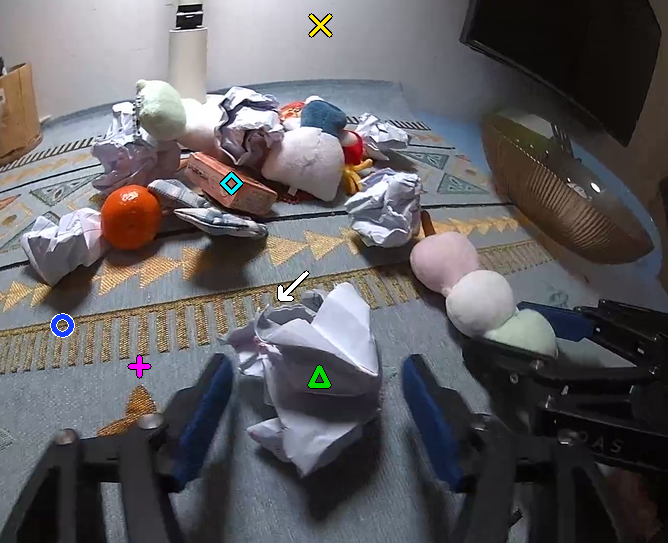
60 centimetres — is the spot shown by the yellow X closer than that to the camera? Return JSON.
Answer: {"value": true}
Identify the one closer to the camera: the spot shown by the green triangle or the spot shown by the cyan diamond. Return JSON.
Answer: {"value": "spot shown by the green triangle"}
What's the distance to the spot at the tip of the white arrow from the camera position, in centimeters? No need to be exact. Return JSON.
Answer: {"value_cm": 17}
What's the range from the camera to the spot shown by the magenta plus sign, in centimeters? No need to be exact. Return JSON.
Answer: {"value_cm": 12}
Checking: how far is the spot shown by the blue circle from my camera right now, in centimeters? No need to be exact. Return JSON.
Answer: {"value_cm": 12}
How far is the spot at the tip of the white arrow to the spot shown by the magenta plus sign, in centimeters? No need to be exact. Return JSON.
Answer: {"value_cm": 8}
